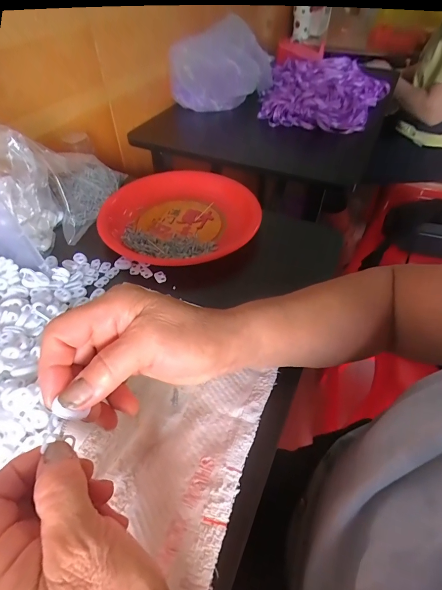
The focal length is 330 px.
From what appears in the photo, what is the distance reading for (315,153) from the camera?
2.746ft

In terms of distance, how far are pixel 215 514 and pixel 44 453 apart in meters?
0.131

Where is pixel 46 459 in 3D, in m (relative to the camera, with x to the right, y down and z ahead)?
(-0.095, 0.089, 0.179)

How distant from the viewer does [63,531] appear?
147 mm

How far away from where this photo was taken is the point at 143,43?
0.752 m

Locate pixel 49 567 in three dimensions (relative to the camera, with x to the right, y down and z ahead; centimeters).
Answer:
(-7.2, 11.5, 13.9)

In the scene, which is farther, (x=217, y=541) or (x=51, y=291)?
(x=51, y=291)

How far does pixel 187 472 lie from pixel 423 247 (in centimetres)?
88.8

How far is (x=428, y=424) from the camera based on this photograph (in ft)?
0.724

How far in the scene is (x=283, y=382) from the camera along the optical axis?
0.322m

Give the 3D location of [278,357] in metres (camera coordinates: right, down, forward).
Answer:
(0.048, 0.052, 0.277)

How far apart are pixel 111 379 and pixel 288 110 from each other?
0.730 meters

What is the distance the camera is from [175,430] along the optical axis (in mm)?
284

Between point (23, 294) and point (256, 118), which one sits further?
point (256, 118)

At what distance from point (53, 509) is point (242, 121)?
0.822 metres

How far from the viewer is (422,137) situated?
1098 millimetres

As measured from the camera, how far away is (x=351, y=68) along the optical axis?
801 mm

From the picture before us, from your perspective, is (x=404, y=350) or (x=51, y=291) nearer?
(x=404, y=350)

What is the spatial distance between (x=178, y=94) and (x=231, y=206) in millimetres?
446

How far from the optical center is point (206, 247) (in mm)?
454

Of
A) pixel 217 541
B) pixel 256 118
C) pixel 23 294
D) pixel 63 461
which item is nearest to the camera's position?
pixel 63 461

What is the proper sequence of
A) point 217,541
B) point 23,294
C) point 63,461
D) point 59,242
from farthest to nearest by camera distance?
1. point 59,242
2. point 23,294
3. point 217,541
4. point 63,461

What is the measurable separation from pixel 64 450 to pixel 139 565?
0.233 feet
